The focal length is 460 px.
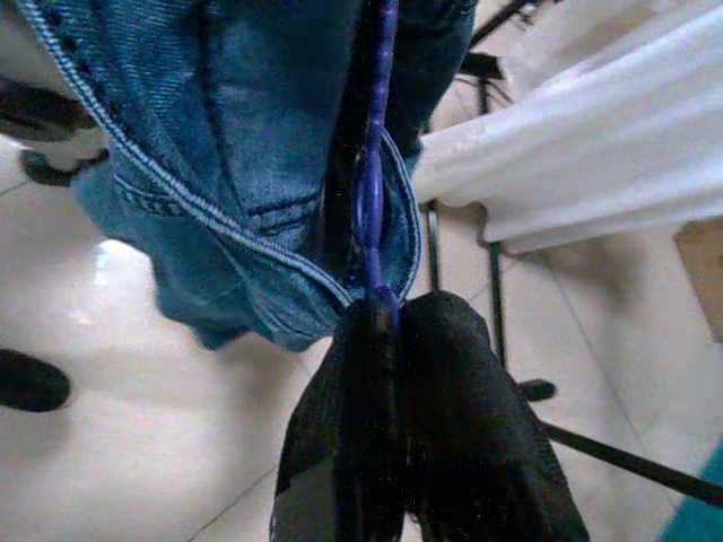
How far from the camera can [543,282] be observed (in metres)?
0.922

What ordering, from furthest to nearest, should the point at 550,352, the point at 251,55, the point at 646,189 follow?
the point at 550,352 > the point at 646,189 > the point at 251,55

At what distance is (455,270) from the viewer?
83.9 cm

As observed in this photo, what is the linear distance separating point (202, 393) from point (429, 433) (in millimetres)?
676

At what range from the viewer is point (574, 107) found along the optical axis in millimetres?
486

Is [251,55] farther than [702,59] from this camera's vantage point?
No

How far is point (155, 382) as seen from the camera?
0.648 meters

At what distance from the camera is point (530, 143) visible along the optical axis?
55.9 cm

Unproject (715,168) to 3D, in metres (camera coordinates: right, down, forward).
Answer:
(0.351, -0.097, 0.445)

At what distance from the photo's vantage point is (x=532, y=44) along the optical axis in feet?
1.809

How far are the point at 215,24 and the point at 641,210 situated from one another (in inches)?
21.89

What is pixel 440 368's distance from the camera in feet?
0.229

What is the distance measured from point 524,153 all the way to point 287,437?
579 mm

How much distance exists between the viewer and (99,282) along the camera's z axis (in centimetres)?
62.5

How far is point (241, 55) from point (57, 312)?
62.4cm

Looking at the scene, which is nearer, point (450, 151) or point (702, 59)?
point (702, 59)

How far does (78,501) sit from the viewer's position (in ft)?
1.976

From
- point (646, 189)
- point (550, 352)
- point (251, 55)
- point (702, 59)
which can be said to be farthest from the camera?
point (550, 352)

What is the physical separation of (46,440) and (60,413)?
0.036 meters

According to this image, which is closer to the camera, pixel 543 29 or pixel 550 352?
pixel 543 29

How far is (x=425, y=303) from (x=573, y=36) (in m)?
0.530

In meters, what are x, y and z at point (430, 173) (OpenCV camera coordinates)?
(0.107, -0.144, 0.697)

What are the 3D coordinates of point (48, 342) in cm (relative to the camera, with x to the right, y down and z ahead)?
(-41.7, 10.1, 59.8)
